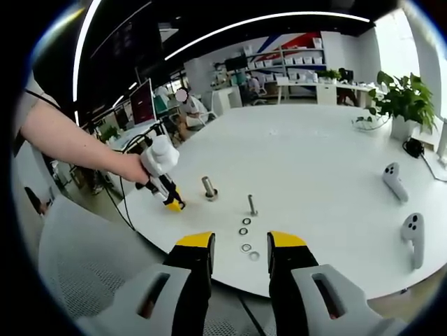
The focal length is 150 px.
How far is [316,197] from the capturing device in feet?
1.022

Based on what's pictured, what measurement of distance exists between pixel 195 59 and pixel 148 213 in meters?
6.082

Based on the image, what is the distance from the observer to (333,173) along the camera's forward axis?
1.171ft

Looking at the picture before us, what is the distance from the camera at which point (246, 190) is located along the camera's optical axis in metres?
0.395

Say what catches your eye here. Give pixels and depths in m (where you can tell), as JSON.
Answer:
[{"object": "stud", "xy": [209, 187], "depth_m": 0.371}, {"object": "potted plant", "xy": [401, 101]}]

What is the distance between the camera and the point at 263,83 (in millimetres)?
4535

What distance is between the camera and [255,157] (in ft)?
1.696

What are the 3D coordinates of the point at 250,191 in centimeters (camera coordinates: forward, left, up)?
(38.4, -4.0, -6.4)

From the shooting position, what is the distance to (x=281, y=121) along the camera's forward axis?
2.500 ft

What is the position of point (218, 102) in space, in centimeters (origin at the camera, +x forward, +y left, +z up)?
(338.6, 42.0, 158.2)

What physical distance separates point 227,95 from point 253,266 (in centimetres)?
394.8

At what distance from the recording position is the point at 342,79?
224.4 centimetres

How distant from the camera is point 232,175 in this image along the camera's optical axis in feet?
1.511

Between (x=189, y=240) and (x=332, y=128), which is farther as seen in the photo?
(x=332, y=128)

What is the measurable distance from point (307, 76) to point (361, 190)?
326.0cm

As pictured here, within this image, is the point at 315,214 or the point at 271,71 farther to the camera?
the point at 271,71

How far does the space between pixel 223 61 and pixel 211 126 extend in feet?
17.572

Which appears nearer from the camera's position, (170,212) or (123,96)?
(170,212)
